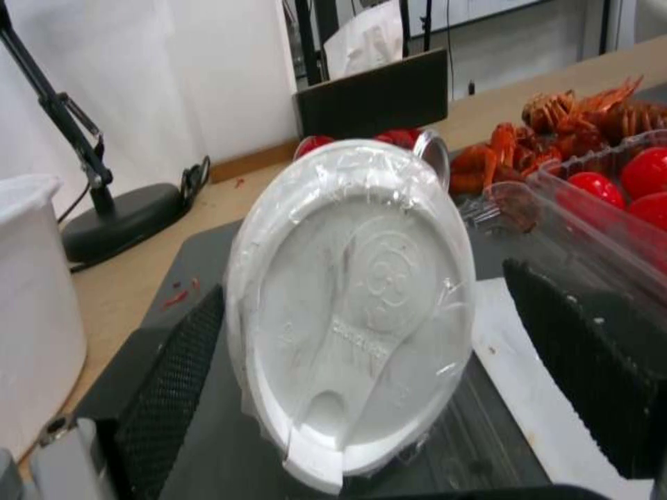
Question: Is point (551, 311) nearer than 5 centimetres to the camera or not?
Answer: no

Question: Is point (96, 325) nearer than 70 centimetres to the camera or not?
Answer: yes

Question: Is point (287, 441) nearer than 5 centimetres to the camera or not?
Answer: no

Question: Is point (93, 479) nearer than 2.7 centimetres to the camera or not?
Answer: no

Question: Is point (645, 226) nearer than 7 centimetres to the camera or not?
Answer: no

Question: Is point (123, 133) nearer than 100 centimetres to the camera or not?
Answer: yes

